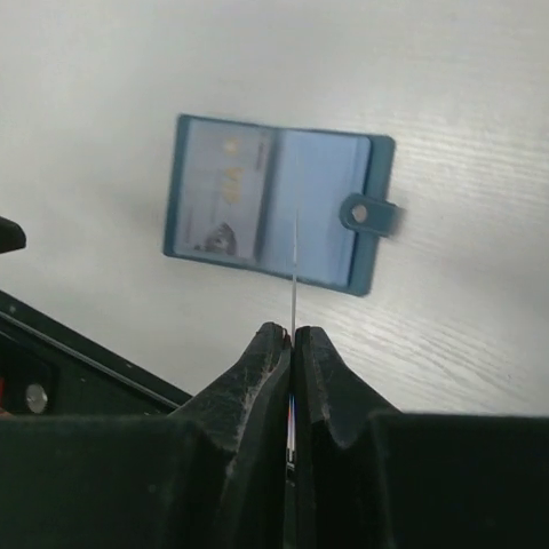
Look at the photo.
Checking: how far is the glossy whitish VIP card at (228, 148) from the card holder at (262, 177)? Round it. The distance from the glossy whitish VIP card at (228, 148) to the card holder at (262, 177) is 3cm.
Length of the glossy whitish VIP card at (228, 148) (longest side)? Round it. Taking its longest dimension, the glossy whitish VIP card at (228, 148) measures about 9cm.
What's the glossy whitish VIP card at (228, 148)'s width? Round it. To fit around the glossy whitish VIP card at (228, 148), the fingers should spread 6cm.
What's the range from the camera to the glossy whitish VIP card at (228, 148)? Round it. From the viewpoint of this photo, the glossy whitish VIP card at (228, 148) is 34cm away.
